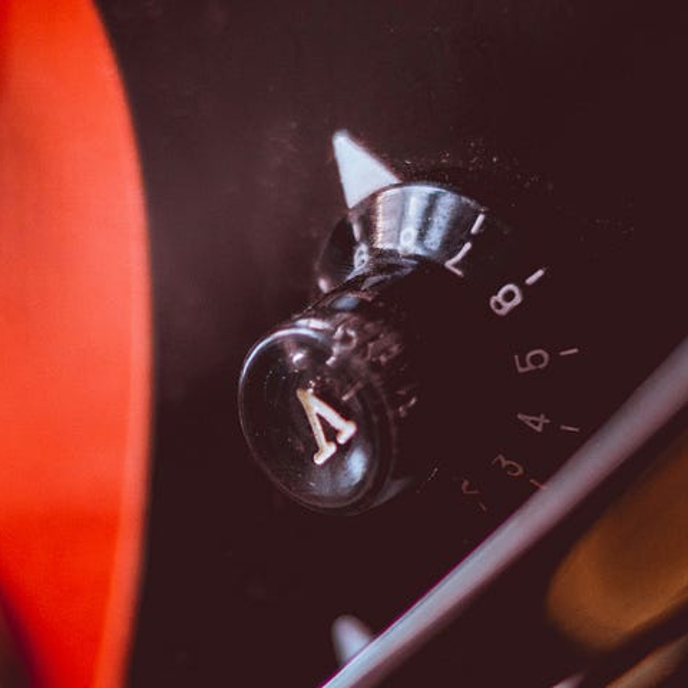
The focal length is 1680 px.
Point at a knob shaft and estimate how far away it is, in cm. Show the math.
Position in the image: (364, 356)
Edge pixels: (304, 505), (435, 187)
Apparent span = sqrt((435 - 304)^2 + (505 - 187)^2) = 344 px
Actual span: about 2.7 cm
Depth = focal length * actual span / apparent span = 1680 * 2.7 / 344 = 13.2 cm
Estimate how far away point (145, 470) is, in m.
0.164
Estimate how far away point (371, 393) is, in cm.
12.8
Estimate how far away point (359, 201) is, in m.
0.141
